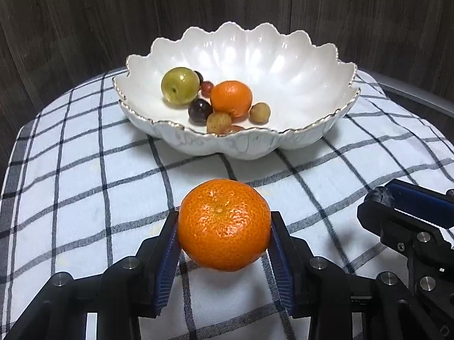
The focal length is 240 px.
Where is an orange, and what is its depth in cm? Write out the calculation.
Location: (223, 215)
Edges: (178, 217), (269, 232)
Size in the image = sqrt((269 - 178)^2 + (232 - 217)^2) = 92 px
Actual size ≈ 4.1 cm
Depth = focal length * actual size / size in the image = 240 * 4.1 / 92 = 10.7 cm
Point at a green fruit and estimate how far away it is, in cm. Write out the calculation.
Location: (179, 83)
Edges: (161, 86), (199, 86)
Size in the image = 199 - 161 = 38 px
Actual size ≈ 4.7 cm
Depth = focal length * actual size / size in the image = 240 * 4.7 / 38 = 29.7 cm
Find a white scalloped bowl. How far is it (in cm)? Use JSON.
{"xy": [304, 83], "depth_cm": 31.7}
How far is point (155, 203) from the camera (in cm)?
21.2
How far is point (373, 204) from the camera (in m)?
0.113
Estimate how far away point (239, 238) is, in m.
0.095
